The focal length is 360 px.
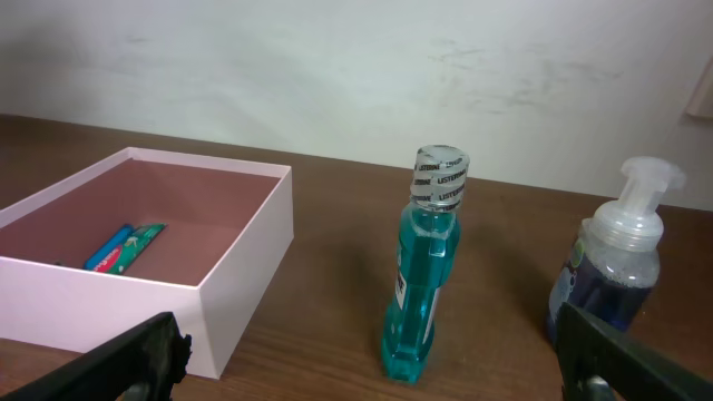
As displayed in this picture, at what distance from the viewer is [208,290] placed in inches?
8.90

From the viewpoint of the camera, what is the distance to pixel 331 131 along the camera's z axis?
24.79 inches

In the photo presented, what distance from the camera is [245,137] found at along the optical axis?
0.670 metres

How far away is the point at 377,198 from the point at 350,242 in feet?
0.390

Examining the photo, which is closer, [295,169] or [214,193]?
[214,193]

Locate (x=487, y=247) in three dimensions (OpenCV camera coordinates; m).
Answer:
(0.163, 0.059, 0.439)

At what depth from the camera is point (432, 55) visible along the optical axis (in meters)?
0.538

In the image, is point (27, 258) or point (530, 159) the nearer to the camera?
point (27, 258)

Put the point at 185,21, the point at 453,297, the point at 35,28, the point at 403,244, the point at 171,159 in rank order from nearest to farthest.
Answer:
the point at 403,244, the point at 453,297, the point at 171,159, the point at 185,21, the point at 35,28

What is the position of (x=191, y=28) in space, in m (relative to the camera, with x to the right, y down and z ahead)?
(-0.268, -0.283, 0.593)

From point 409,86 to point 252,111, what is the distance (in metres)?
0.279

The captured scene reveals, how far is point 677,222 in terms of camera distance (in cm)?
52.5

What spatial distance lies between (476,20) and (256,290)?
0.458m

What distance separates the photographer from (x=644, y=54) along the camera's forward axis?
481 mm

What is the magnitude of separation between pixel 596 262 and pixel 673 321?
173 millimetres

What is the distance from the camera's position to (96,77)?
673 mm

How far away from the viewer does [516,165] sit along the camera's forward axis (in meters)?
0.589

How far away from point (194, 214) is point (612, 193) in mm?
624

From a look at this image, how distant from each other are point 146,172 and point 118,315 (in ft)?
0.694

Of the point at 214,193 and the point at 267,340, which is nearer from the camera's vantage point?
the point at 267,340

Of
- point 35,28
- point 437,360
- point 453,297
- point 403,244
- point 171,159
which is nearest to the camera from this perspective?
point 403,244

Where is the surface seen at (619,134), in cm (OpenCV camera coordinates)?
(39.8, -9.7, 53.4)

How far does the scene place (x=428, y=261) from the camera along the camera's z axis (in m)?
0.214
